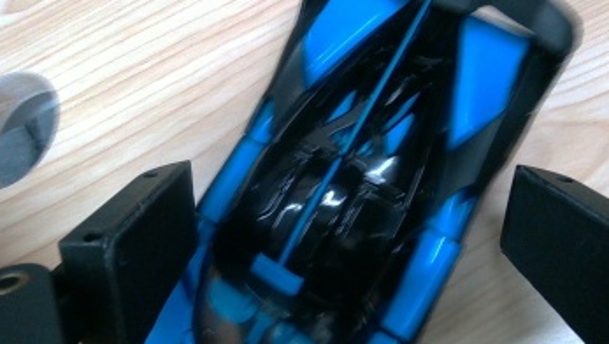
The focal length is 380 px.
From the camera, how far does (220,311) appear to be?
3.33 inches

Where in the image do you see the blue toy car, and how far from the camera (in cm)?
(360, 174), 8.1 cm

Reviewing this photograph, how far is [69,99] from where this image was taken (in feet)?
0.496

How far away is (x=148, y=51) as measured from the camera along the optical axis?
148mm

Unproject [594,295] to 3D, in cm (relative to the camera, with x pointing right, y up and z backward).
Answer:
(5.0, -2.1, -6.4)

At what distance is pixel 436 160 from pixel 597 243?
33 millimetres

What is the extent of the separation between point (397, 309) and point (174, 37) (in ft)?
0.417

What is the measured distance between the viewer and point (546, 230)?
75mm

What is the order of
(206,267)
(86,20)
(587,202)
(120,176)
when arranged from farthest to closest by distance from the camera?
(86,20)
(120,176)
(206,267)
(587,202)

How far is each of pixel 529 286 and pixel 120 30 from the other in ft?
0.556

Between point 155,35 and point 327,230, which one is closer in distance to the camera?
point 327,230

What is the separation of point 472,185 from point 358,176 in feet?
0.089

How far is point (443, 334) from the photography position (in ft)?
0.336

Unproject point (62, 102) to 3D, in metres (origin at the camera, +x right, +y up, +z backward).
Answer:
(-0.096, 0.028, -0.151)

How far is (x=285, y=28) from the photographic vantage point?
137mm

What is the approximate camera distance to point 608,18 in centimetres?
11.3

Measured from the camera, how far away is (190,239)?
8.7cm

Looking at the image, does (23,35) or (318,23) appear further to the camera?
(23,35)
